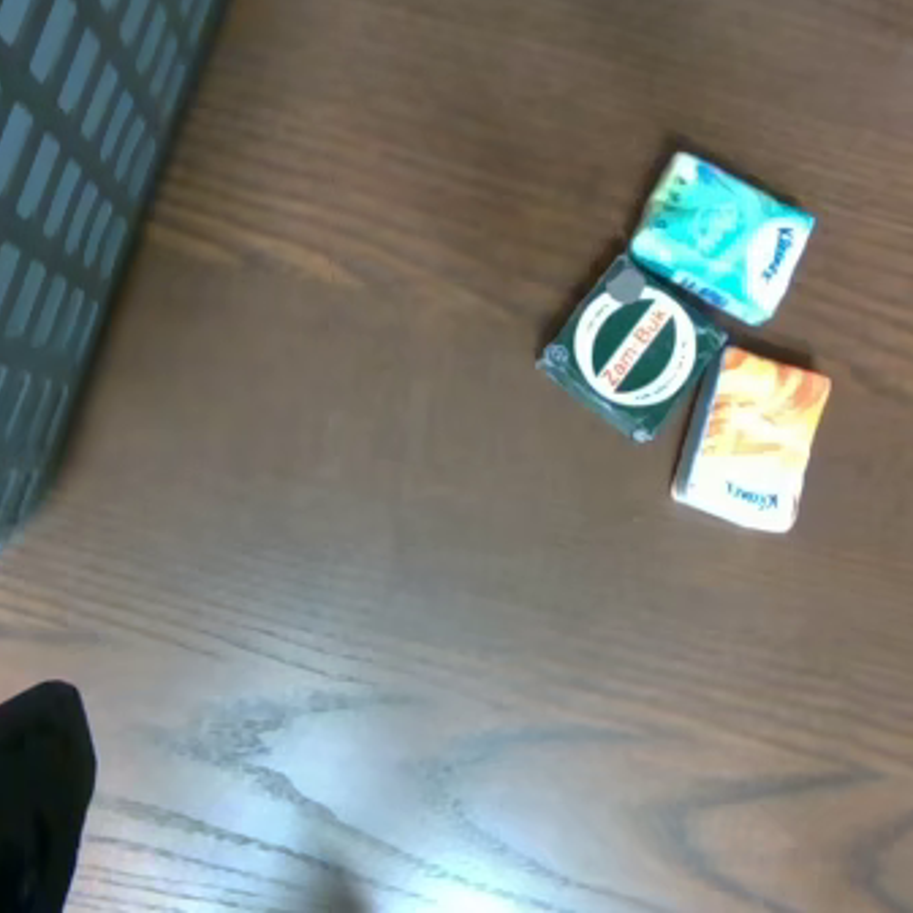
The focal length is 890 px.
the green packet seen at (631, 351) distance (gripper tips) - 31.8 centimetres
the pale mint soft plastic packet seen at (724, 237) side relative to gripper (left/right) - Right
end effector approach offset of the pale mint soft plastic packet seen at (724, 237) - 32.7 centimetres
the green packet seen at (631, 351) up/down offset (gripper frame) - Down: 7.4 centimetres
